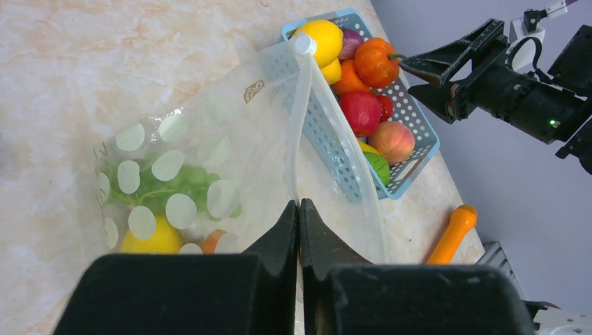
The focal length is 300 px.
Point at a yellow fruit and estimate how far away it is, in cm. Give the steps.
Position in the image: (321, 29)
Edge pixels: (309, 22), (337, 57)
Size in the image = sqrt((337 - 309)**2 + (57 - 22)**2) = 45 px
True size ~ 6.2 cm
Depth = focal length * true size / size in the image = 300 * 6.2 / 45 = 41.3 cm
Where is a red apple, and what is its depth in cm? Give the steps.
Position in the image: (358, 102)
Edge pixels: (353, 92), (373, 132)
Size in the image = sqrt((373 - 353)**2 + (132 - 92)**2) = 45 px
True size ~ 7.4 cm
Depth = focal length * true size / size in the image = 300 * 7.4 / 45 = 49.3 cm
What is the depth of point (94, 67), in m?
0.343
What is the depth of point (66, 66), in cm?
32.7
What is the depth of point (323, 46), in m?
0.419
